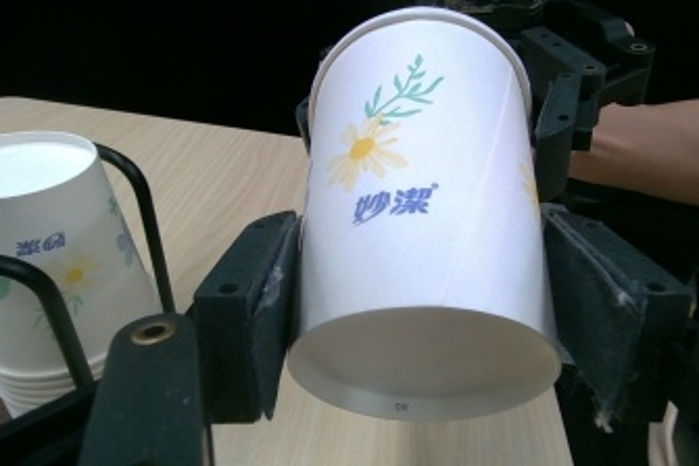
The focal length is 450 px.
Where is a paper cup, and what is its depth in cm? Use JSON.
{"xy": [424, 345], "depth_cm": 7.7}
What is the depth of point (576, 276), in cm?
8.1
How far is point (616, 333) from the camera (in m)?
0.07
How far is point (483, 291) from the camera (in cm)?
6.9
